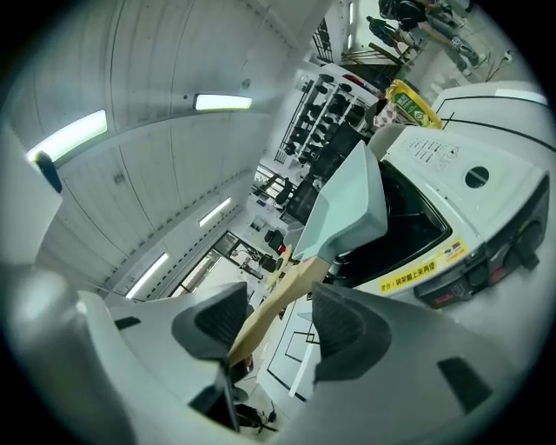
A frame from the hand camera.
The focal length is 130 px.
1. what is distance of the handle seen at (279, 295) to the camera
0.3 ft.
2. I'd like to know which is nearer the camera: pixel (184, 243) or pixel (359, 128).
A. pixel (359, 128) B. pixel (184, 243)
A. pixel (359, 128)
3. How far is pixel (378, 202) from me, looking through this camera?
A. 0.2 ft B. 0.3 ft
B. 0.3 ft
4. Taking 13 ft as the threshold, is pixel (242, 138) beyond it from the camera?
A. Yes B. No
B. No
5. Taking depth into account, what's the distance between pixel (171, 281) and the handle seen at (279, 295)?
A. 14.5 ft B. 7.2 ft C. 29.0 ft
A. 14.5 ft
